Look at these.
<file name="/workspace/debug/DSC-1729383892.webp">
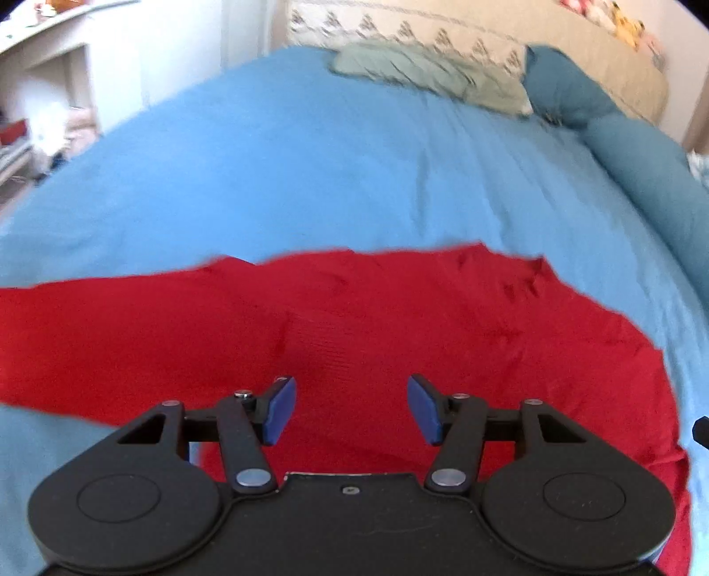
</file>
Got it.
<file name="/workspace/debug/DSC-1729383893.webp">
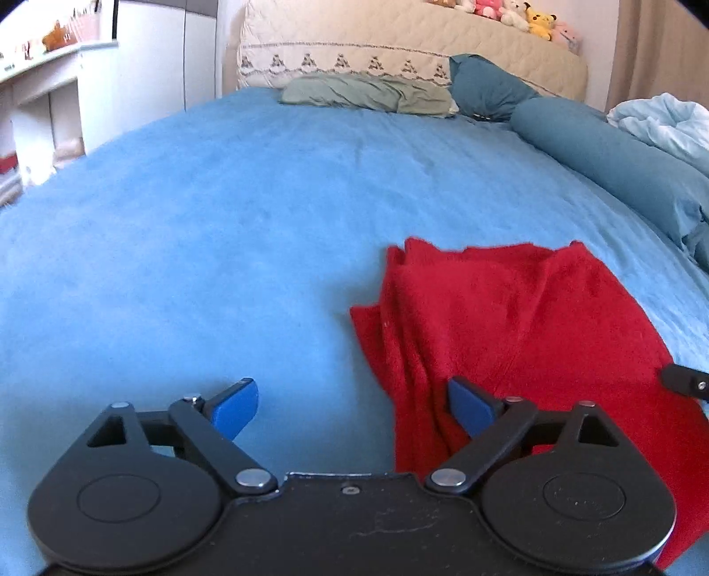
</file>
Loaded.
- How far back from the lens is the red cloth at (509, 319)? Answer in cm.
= 18.0
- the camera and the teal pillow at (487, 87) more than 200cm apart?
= Nope
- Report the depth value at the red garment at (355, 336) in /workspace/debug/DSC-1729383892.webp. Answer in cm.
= 23.8
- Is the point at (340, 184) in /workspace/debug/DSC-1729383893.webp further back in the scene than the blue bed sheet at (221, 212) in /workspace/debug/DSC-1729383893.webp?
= Yep
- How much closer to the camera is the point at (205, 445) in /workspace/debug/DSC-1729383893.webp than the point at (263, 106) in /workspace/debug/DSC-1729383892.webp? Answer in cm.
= 45.7
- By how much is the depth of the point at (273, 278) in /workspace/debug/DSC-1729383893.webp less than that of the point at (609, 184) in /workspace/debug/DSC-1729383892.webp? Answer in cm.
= 39.8
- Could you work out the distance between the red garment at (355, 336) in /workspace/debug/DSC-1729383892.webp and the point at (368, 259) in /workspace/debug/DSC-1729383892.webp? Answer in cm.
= 8.5
